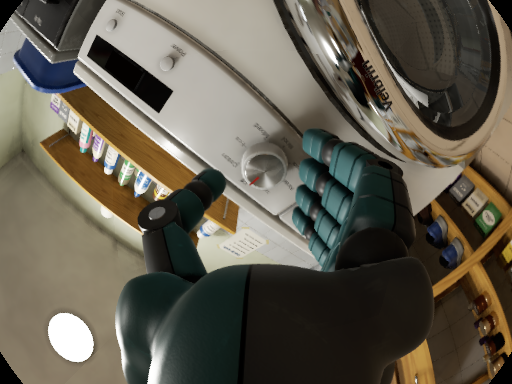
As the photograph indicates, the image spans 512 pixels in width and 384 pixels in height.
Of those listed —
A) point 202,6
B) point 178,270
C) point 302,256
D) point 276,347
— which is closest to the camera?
point 276,347

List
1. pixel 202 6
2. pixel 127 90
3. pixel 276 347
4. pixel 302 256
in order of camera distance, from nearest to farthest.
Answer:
pixel 276 347 → pixel 202 6 → pixel 127 90 → pixel 302 256

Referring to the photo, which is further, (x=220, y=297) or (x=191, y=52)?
(x=191, y=52)

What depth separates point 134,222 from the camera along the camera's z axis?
2.761 feet

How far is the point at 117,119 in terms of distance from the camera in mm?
615

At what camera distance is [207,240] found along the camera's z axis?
1.192m

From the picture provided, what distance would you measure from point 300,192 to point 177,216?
0.111m

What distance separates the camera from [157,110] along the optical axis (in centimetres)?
16.7

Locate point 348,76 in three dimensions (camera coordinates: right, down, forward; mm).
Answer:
(77, -96, 116)

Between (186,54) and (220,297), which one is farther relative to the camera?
(186,54)

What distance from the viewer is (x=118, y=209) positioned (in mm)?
799

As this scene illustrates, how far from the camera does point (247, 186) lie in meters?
0.228

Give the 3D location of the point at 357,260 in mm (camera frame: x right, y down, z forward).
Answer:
(29, 20, 44)

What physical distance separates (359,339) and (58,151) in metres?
1.331

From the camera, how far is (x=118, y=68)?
131 millimetres

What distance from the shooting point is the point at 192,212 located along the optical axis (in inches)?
5.03

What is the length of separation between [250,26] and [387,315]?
21.0 cm

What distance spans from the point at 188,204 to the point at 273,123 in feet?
0.387

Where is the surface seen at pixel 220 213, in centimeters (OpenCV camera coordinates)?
(-16.2, 9.8, 81.3)

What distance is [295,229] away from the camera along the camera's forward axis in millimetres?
275

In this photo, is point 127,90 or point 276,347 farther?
point 127,90

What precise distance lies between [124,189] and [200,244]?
0.644 m

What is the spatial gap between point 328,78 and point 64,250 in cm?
182.6
